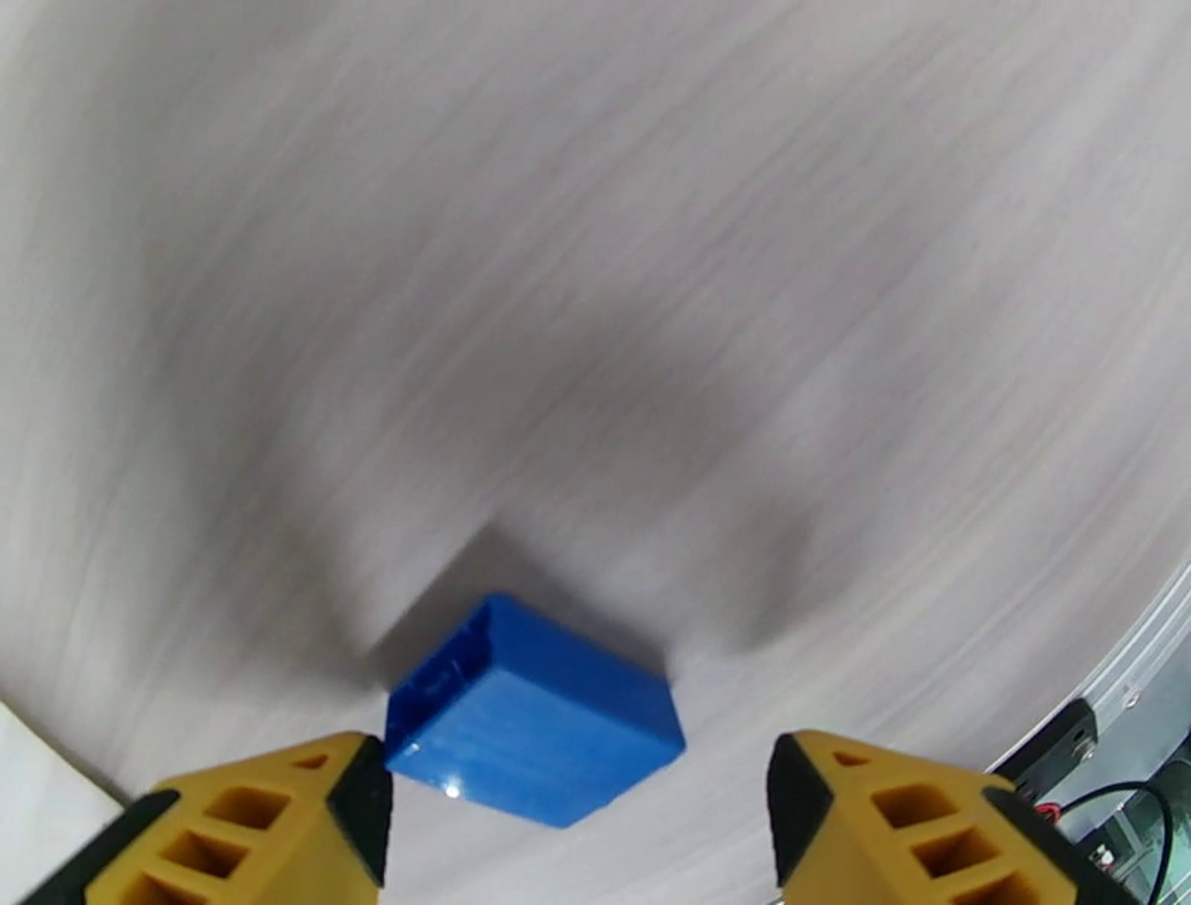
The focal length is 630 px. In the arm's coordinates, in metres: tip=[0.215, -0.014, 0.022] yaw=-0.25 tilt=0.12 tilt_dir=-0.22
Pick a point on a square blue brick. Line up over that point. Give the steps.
Square blue brick: at (523, 721)
Going straight down, the gripper lands at: (605, 773)
Gap right in the picture ≈ -0.011 m
Gap up in the picture ≈ 0.018 m
Picture right, in the arm's axes = (cos(yaw), sin(yaw)) = (cos(-0.25), sin(-0.25)) = (0.969, -0.247)
Picture up, in the arm's axes = (-sin(yaw), cos(yaw)) = (0.247, 0.969)
Move = gap right * picture right + gap up * picture up = -0.011 * (0.969, -0.247) + 0.018 * (0.247, 0.969) = (-0.006, 0.020) m
Goal = tip + move = (0.215, -0.014) + (-0.006, 0.020) = (0.209, 0.006) m
Length of the move = sqrt((-0.006)^2 + 0.020^2) = 0.021 m
Lined up before the move (within 0.02 m)? 0.021 >= 0.02, so no
